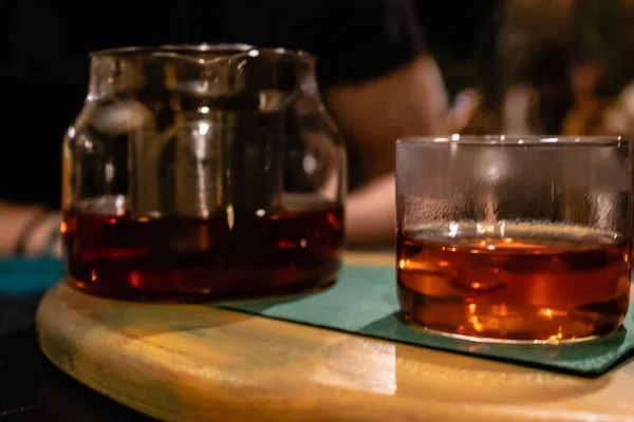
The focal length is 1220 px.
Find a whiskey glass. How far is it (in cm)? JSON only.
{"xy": [515, 236], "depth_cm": 43.3}
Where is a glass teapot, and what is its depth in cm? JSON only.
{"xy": [202, 175], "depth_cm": 48.3}
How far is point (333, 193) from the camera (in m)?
0.55
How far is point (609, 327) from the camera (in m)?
0.42
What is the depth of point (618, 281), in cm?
42.6
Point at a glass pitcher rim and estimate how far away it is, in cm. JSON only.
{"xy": [202, 49], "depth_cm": 47.8}
